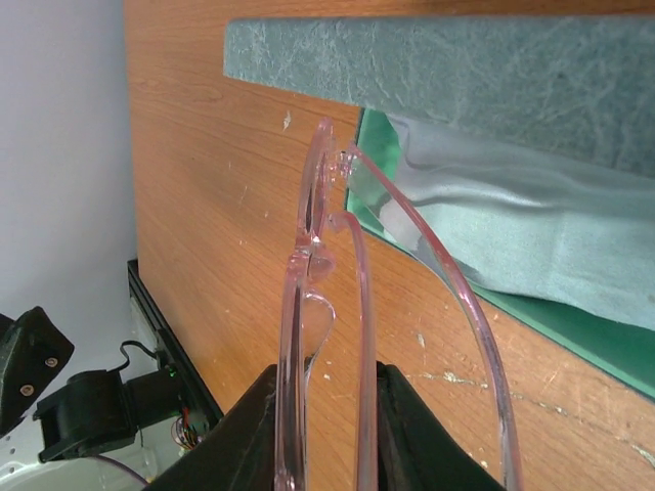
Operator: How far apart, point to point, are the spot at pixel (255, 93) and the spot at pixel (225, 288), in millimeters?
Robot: 183
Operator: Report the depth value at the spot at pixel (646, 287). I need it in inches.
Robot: 4.0
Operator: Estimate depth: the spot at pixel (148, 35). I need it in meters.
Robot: 0.455
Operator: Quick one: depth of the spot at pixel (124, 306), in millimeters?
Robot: 756
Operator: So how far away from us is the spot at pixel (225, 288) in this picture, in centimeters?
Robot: 37.7
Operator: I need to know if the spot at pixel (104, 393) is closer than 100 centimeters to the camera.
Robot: yes
